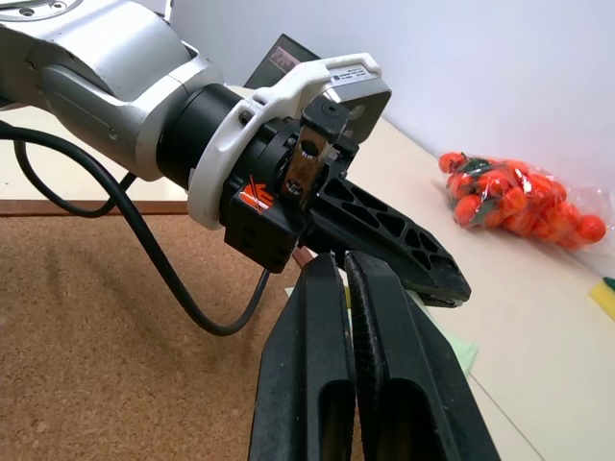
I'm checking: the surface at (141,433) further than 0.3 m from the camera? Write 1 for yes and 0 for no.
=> 0
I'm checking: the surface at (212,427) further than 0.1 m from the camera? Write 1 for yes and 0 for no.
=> 1
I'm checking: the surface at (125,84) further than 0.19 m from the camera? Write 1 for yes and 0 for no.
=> 0
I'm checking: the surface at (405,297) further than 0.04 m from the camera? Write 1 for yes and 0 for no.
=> 1
